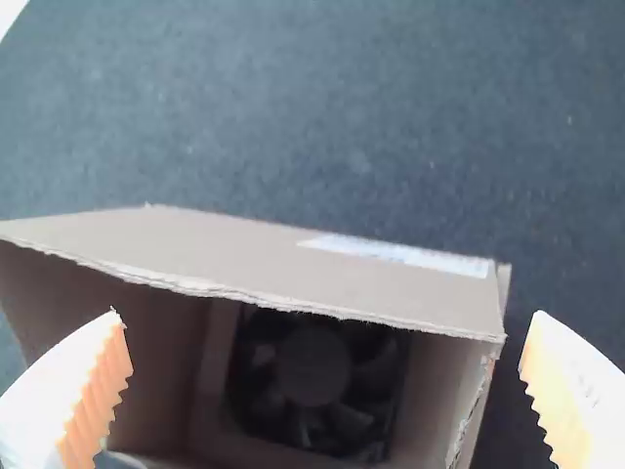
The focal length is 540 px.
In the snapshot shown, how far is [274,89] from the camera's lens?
1.256ft

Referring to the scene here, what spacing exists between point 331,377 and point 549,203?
174 mm

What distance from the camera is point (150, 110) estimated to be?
1.328 ft

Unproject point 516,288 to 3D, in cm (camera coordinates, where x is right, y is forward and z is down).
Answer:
(11.9, 30.7, 2.6)

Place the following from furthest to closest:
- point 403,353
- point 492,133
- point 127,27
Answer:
point 127,27 → point 492,133 → point 403,353

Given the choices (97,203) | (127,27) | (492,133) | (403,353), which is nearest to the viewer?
(403,353)

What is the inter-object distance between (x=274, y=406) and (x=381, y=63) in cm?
24.8

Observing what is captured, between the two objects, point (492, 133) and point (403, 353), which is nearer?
point (403, 353)

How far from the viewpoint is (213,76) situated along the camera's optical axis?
1.311 feet

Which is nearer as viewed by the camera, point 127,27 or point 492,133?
point 492,133

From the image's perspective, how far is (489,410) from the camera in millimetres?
289

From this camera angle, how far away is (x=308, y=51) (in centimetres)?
38.7

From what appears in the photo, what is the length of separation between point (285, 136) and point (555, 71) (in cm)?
20.6

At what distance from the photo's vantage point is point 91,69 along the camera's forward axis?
1.442 ft

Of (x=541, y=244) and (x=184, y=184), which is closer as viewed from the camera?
(x=541, y=244)

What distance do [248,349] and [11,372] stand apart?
22.1 cm

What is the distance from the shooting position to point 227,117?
0.39 meters

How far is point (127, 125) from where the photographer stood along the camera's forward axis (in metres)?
0.41

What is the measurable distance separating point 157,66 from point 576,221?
34.9 centimetres

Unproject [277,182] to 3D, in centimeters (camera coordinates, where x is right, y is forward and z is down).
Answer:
(-2.8, 36.1, -4.3)

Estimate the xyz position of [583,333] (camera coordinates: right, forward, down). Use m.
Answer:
(0.161, 0.289, 0.054)

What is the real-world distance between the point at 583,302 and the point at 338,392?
15.9 cm

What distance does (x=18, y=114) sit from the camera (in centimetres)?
45.5
